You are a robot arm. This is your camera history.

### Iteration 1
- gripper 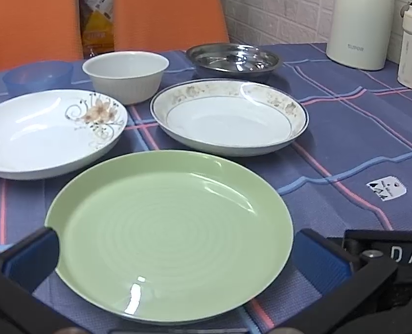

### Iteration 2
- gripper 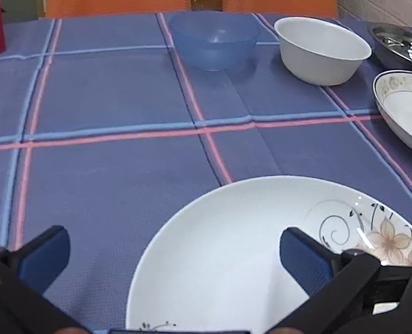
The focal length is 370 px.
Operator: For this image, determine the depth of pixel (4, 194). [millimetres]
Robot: 225 mm
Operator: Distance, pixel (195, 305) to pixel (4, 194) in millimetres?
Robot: 152 mm
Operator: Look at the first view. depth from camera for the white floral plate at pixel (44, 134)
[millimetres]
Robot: 381 mm
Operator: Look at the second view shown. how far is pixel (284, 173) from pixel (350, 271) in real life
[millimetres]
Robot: 185 mm
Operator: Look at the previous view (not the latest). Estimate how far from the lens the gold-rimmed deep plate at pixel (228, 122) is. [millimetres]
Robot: 428 mm
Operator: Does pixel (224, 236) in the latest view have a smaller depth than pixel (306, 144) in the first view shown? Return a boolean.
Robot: True
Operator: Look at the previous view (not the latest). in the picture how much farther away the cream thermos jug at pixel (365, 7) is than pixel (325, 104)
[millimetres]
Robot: 100 mm
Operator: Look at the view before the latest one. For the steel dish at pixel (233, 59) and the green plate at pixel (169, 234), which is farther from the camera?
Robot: The steel dish
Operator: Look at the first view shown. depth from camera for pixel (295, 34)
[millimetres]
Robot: 1003 mm
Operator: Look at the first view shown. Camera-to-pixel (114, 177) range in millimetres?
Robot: 313 mm
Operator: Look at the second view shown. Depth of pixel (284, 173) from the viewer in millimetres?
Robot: 274 mm
